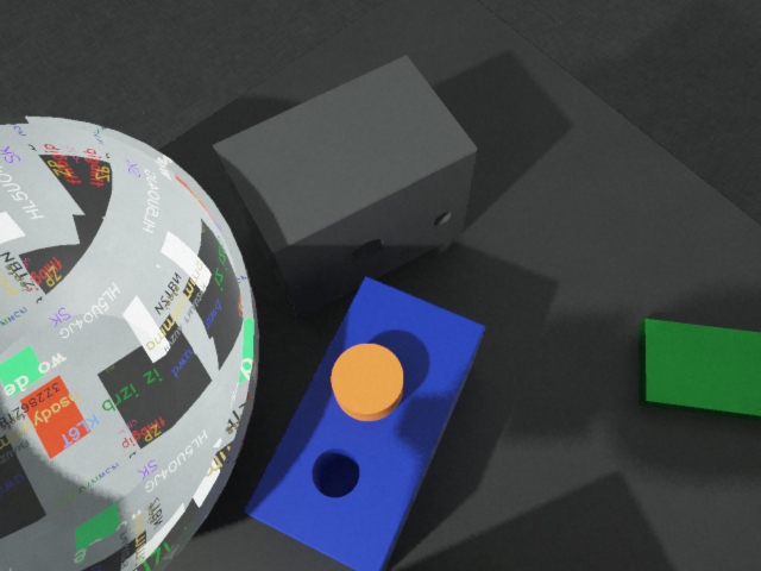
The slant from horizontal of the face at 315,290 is 90 degrees.
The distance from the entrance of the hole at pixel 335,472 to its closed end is 2 cm.
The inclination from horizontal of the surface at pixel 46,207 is 60 degrees.
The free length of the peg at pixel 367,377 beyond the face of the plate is 1 cm.
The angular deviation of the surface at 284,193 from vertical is 90 degrees.
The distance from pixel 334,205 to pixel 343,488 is 9 cm.
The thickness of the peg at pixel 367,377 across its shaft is 2 cm.
